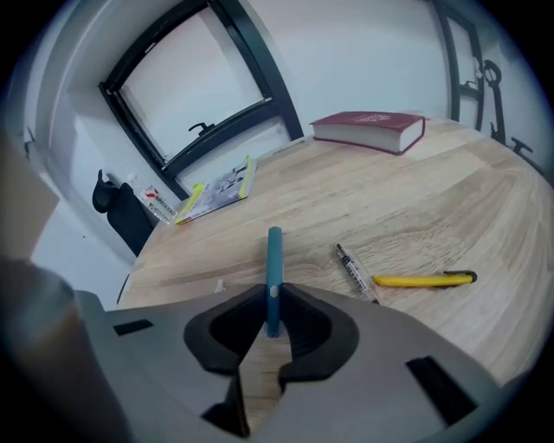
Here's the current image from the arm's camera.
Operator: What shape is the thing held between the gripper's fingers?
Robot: Long, thin and straight
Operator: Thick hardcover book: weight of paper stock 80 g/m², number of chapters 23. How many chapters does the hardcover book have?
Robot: 23 chapters
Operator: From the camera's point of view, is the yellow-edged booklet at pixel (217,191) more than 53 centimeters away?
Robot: no
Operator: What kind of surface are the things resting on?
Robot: A light wooden tabletop
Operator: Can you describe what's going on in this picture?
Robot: A gripper with black fingertips is holding a slim teal stick-like object over a light wooden table. Two pens, a thick dark red book and a booklet or magazine lie on the table. Behind it are white walls and dark-framed windows.
